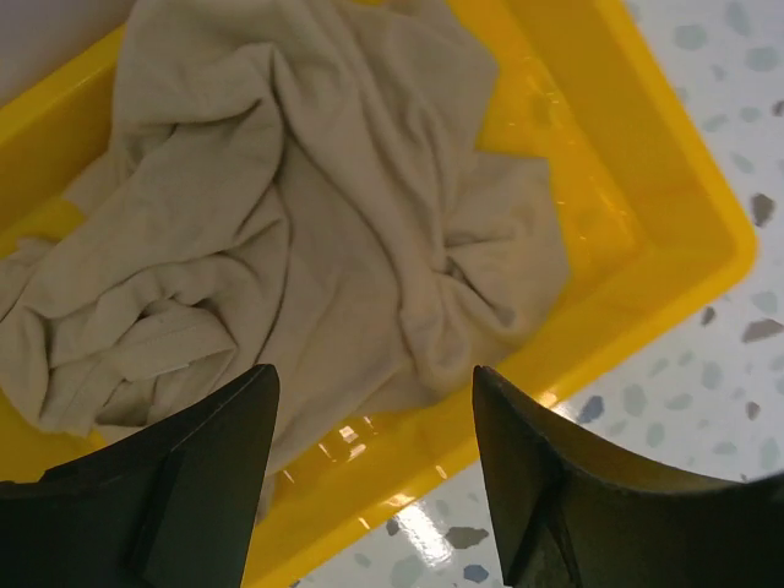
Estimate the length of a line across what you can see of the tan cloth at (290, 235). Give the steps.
True size ~ 25.5 cm
Opposite edges: (70, 235), (559, 235)
Apparent size = 559 - 70 = 489 px
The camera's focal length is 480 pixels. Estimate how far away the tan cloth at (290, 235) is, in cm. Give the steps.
Depth = focal length * true size / apparent size = 480 * 25.5 / 489 = 25.0 cm
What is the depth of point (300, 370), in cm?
25.5
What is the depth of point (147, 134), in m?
0.21
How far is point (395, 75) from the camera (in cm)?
22.1
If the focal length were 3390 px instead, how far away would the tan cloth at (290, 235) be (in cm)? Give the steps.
Depth = focal length * true size / apparent size = 3390 * 25.5 / 489 = 176.8 cm
